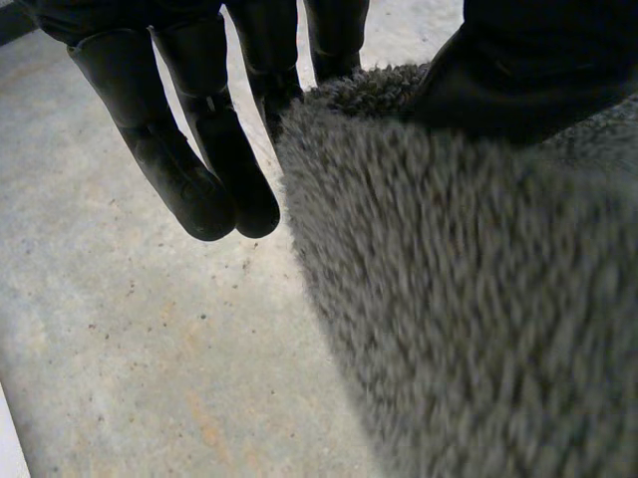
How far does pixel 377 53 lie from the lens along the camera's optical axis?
0.760 meters

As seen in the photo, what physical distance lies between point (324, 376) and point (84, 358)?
367 millimetres

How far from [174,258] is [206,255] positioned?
0.055 meters

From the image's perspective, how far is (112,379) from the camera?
56.3 cm

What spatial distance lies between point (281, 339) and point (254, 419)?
11.0 cm

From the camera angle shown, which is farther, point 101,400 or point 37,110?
point 37,110

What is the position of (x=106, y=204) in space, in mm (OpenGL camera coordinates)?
(-391, 69, -711)

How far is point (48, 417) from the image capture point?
0.553 metres

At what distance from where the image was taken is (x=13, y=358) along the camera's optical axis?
604mm

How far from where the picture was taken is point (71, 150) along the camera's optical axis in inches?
30.88

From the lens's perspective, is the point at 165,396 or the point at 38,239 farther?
the point at 38,239

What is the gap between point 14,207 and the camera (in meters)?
0.741

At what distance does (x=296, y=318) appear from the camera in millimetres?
563

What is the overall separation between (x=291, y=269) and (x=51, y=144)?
1.971 feet

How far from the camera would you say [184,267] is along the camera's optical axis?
0.628 m

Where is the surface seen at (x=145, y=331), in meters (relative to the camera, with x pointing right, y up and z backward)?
(-0.264, -0.134, -0.589)

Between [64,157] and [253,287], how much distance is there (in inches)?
20.15

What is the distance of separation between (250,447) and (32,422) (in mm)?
327

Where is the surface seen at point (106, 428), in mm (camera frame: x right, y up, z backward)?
(-293, -256, -532)

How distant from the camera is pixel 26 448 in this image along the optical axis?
539 mm
